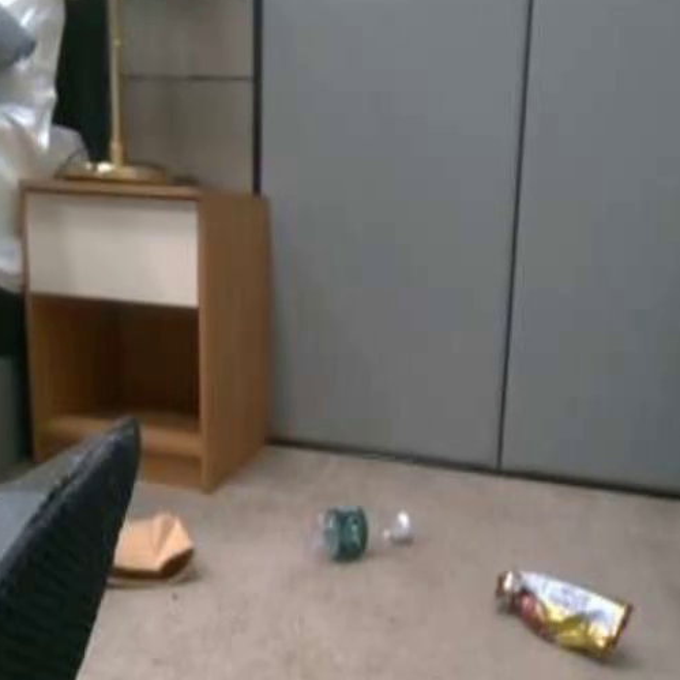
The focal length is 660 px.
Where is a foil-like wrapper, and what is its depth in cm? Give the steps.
Position in the image: (574, 617)
Edge pixels: (496, 592), (620, 633)
Apparent size = √((620 − 496)² + (633 − 592)²) = 131 px
True size ≈ 18.5 cm
Distance from the camera = focal length × true size / apparent size = 660 × 18.5 / 131 = 93.2 cm
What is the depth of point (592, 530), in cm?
126.5
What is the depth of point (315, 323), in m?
1.56
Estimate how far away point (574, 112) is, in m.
1.34
